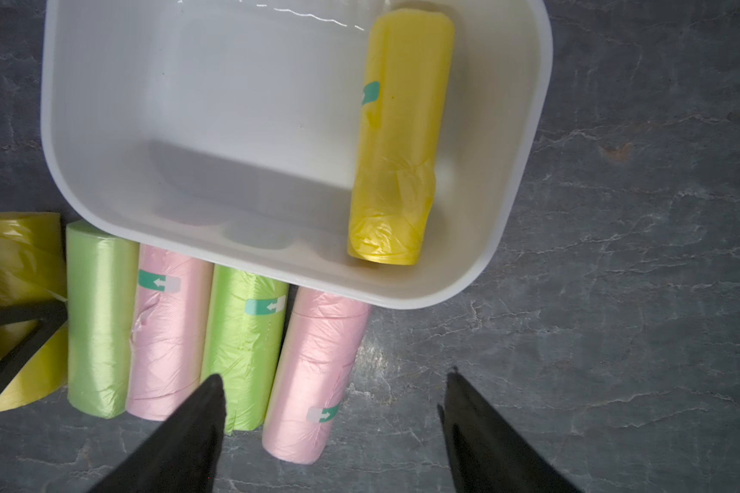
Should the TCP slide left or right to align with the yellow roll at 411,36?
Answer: Right.
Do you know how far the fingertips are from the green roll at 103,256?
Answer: 17.4 centimetres.
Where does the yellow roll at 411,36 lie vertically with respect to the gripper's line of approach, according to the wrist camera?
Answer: Up 10.6 centimetres.
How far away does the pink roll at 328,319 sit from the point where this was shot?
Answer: 18.3 centimetres.
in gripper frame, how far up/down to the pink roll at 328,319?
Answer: Down 4.0 centimetres.
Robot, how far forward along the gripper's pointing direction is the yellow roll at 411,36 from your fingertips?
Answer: 11.5 centimetres.
